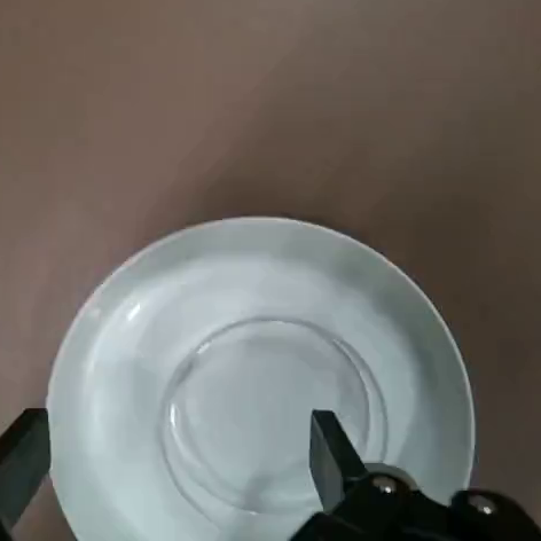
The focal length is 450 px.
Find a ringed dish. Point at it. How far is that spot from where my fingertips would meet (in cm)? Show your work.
Where the fingertips would meet: pixel (182, 416), depth: about 15.6 cm
Ringed dish: pixel (259, 379), depth: about 20.2 cm
Ahead = object depth - fingertip depth = 20.2 - 15.6 = 4.6 cm
Right of the fingertips: about 3.3 cm
Down from the fingertips: about -0.2 cm
Distance = sqrt(ahead^2 + right^2 + down^2) = sqrt(4.6^2 + 3.3^2 + (-0.2)^2) = 5.7 cm
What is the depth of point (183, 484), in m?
0.203
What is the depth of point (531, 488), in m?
0.207
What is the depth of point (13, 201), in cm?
20.7
